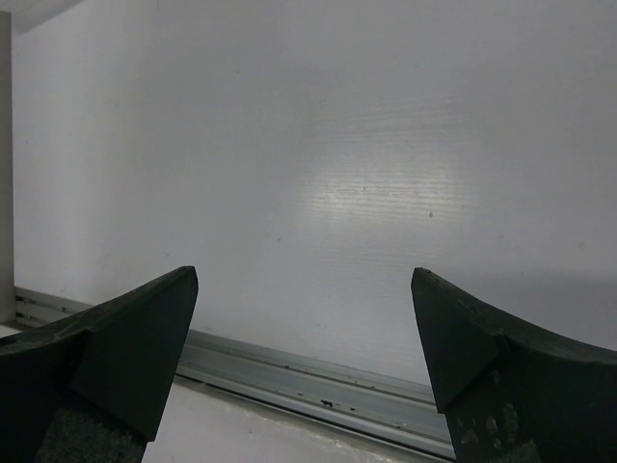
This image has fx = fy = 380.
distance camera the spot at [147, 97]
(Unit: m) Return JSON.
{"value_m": 0.457}
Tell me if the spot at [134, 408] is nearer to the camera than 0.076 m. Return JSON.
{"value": false}
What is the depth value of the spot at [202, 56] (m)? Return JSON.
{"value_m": 0.412}
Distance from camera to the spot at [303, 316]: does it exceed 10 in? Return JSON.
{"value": true}
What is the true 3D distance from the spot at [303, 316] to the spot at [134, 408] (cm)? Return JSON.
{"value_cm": 26.2}
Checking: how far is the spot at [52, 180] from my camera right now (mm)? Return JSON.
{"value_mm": 571}
